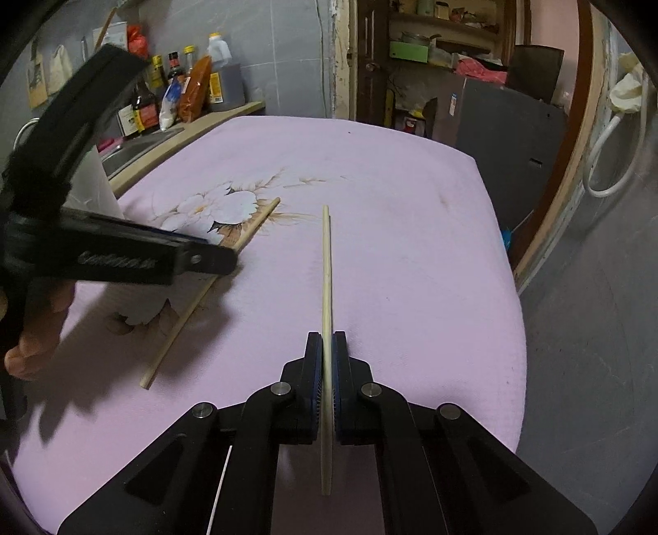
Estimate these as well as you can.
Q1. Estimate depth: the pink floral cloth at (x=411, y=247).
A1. 0.179 m

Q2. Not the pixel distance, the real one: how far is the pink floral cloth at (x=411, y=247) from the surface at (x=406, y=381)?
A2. 0.099 m

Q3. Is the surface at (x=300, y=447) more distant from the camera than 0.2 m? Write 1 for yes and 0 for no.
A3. 0

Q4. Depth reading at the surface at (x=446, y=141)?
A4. 0.912 m

